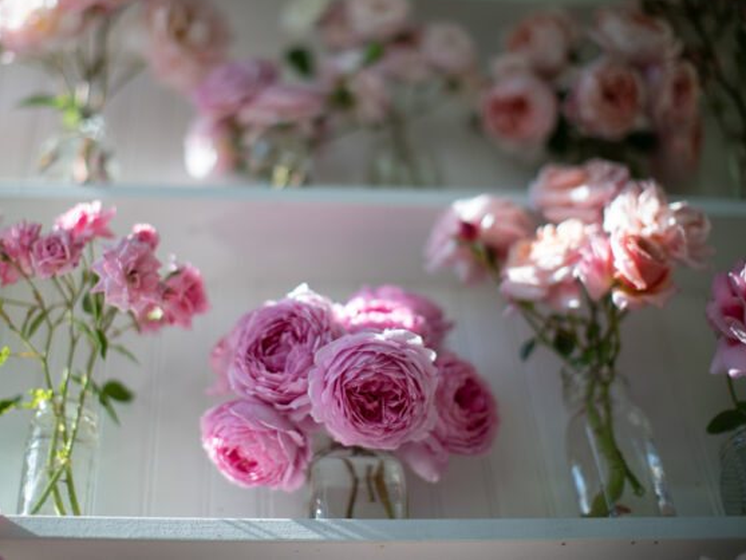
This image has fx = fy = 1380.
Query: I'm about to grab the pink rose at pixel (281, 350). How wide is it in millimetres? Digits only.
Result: 86
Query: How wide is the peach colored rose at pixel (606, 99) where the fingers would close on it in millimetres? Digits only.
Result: 72
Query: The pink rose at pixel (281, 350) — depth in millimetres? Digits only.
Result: 985
